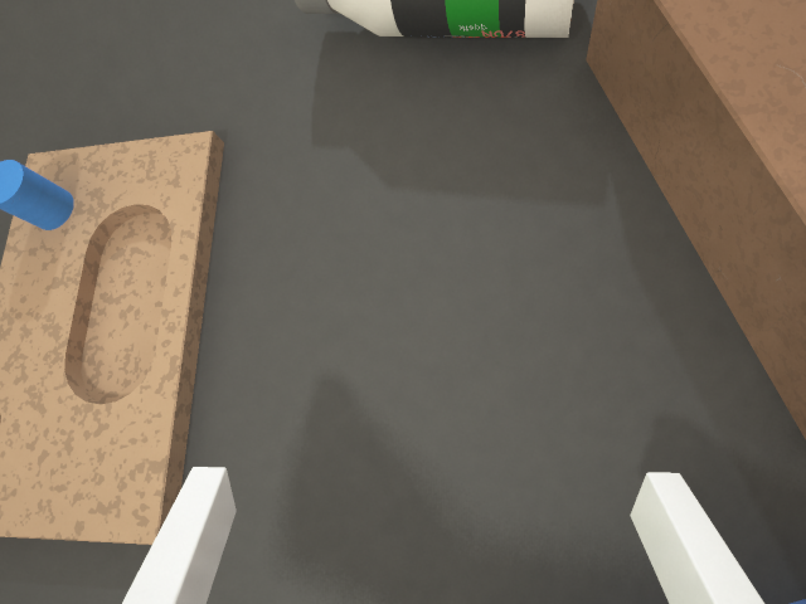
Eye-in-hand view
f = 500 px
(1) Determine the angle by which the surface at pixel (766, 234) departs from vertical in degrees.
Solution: Approx. 0 deg.
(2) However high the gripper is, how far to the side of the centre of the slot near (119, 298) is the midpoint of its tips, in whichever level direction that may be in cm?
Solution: Approx. 13.8 cm.
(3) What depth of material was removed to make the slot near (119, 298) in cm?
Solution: Approx. 0.8 cm.
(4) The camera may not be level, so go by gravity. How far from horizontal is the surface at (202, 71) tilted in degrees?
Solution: Approx. 0 deg.
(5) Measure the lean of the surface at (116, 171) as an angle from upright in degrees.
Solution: Approx. 90 deg.
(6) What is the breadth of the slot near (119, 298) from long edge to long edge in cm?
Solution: Approx. 3.8 cm.
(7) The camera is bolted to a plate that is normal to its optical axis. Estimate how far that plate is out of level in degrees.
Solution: Approx. 20 deg.
